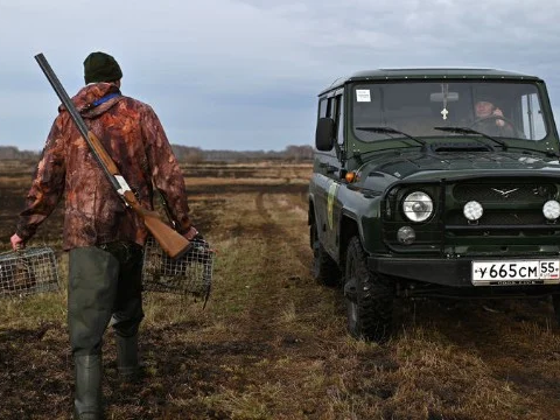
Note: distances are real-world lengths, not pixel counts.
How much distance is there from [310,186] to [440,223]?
3865 mm

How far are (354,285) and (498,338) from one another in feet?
4.33

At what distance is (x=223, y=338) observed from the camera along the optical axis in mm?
5559

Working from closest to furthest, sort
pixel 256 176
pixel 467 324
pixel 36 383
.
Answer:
pixel 36 383 → pixel 467 324 → pixel 256 176

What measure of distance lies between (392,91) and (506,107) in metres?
1.03

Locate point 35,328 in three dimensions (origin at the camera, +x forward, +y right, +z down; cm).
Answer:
(595, -216, 105)

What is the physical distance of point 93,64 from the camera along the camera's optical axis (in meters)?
3.84

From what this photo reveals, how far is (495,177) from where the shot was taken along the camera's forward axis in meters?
4.42

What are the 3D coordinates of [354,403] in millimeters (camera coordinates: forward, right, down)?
(3791, 422, 1099)

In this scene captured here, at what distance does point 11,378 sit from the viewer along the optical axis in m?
4.56

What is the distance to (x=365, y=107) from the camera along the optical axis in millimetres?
6059

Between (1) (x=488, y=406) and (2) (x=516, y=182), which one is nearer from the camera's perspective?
(1) (x=488, y=406)

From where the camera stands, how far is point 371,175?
17.2ft

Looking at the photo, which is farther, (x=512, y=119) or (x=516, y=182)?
(x=512, y=119)

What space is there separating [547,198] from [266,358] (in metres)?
2.31

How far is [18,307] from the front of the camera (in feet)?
22.1

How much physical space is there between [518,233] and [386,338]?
4.15 ft

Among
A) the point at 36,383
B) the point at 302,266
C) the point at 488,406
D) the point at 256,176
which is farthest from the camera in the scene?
the point at 256,176

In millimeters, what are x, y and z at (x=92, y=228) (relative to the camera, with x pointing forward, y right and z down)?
(3592, -1003, 97)

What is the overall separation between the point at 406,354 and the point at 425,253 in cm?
80

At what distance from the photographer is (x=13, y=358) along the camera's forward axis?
198 inches

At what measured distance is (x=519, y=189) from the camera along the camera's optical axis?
459cm

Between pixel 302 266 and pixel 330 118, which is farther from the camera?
pixel 302 266
